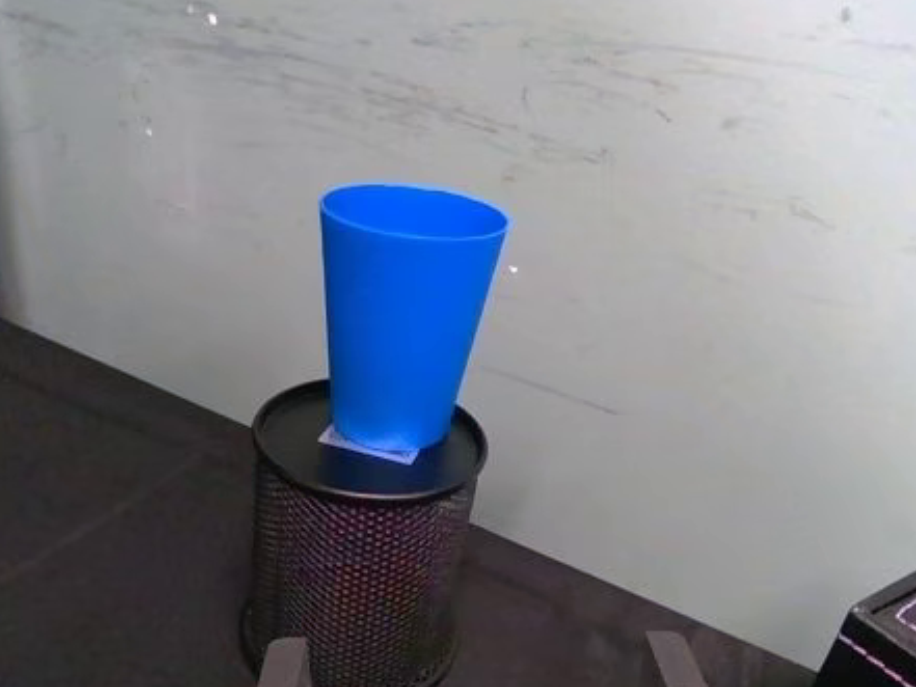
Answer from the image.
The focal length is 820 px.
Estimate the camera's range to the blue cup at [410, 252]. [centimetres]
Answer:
roughly 24.5 cm
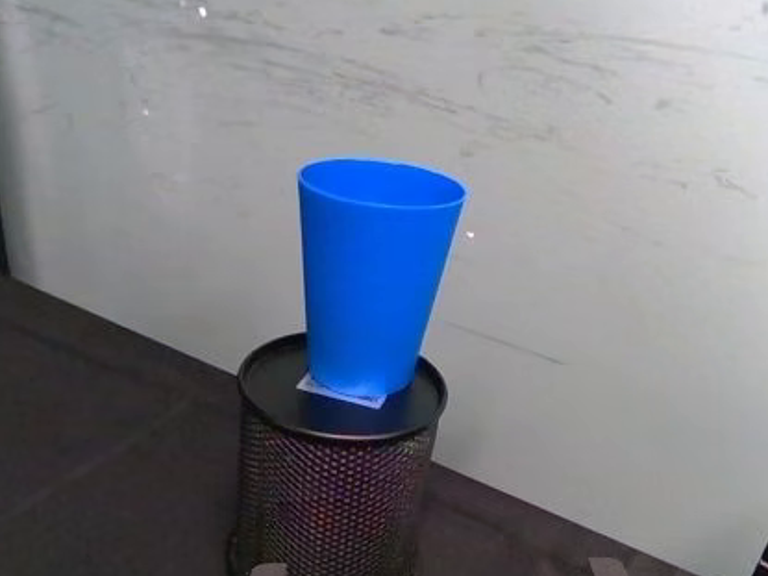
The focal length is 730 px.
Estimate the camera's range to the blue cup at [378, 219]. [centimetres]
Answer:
roughly 24.5 cm
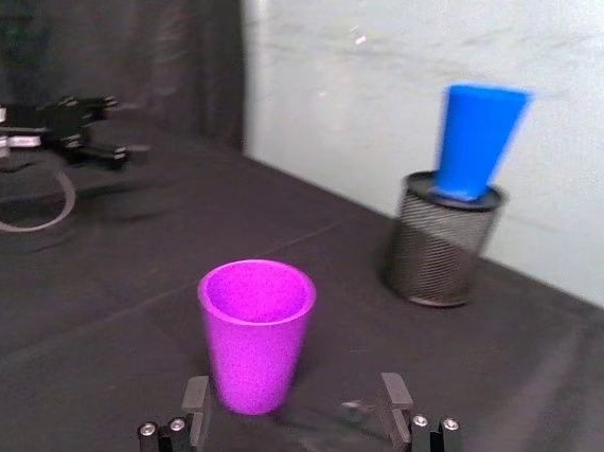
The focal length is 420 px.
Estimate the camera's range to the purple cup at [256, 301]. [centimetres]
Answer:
roughly 27.4 cm
